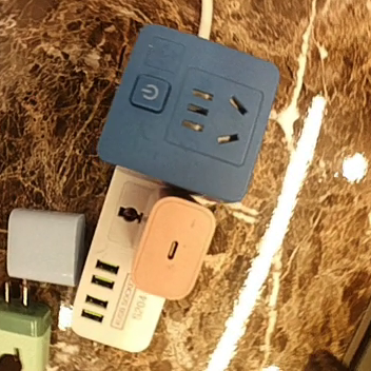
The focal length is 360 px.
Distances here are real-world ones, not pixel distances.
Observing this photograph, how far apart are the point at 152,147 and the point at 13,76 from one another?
0.470 feet

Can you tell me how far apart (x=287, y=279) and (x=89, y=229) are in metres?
0.135

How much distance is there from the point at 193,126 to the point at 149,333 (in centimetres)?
12.5

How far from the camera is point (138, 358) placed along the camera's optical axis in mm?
225

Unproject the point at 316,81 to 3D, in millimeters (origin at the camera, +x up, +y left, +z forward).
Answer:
(71, -91, 232)

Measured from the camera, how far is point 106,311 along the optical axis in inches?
7.60

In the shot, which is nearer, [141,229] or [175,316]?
[141,229]

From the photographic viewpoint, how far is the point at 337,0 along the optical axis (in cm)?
23.3

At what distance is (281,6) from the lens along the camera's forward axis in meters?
0.229

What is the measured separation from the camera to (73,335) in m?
0.221

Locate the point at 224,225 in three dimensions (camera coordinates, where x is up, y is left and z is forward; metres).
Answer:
(-0.026, -0.025, 0.228)

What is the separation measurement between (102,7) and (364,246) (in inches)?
9.66

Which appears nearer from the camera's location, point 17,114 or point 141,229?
point 141,229

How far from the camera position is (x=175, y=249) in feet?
0.486

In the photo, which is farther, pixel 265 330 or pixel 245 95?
pixel 265 330

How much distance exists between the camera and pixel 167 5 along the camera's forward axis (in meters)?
0.222

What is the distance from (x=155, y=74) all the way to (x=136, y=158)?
0.108ft

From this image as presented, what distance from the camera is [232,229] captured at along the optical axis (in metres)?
0.229

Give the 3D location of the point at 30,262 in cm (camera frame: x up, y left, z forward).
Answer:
(-4.5, 8.9, 19.2)

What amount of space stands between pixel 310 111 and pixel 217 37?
0.259 ft

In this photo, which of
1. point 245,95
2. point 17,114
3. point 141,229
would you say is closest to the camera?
point 245,95

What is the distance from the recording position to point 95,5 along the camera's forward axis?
0.218 meters

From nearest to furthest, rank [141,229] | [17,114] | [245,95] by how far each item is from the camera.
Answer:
[245,95] → [141,229] → [17,114]
